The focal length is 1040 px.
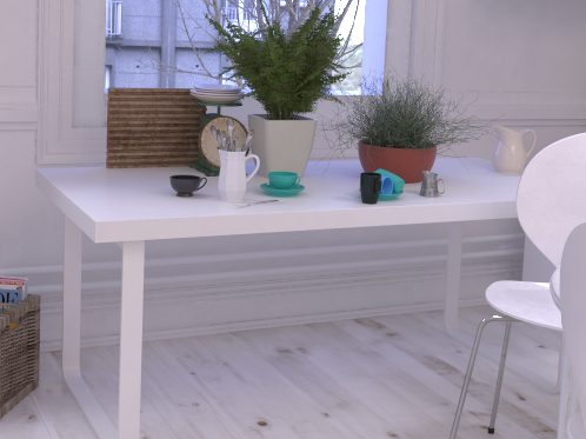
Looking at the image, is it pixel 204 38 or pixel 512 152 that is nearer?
pixel 512 152

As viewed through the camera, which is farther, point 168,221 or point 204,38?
point 204,38

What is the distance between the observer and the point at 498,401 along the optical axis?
2.81 meters

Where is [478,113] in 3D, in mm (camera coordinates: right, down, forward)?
(707, -403, 3929)

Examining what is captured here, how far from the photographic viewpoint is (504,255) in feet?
13.3

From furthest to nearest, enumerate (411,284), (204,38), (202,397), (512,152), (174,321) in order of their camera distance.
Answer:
(204,38)
(411,284)
(174,321)
(512,152)
(202,397)

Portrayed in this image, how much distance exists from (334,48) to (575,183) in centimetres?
83

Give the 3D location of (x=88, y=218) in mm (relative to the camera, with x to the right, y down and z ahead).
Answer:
(-467, -5, 2460)

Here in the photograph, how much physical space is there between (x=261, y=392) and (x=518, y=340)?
3.37ft

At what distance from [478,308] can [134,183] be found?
5.42 ft

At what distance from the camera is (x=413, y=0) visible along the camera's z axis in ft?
12.4

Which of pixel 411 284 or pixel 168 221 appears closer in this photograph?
pixel 168 221

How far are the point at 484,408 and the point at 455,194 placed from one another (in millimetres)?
631

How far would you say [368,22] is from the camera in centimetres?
388

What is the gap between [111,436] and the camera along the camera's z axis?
9.07ft

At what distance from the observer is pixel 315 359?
11.1 ft

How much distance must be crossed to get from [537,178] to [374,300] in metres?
1.35

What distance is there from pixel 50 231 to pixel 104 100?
447mm

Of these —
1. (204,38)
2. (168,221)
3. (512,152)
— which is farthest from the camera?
(204,38)

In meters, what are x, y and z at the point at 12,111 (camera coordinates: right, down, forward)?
(-0.85, -0.33, 3.25)

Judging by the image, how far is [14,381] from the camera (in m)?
2.98

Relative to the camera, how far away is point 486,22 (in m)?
3.89

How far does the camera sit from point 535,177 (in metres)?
2.66
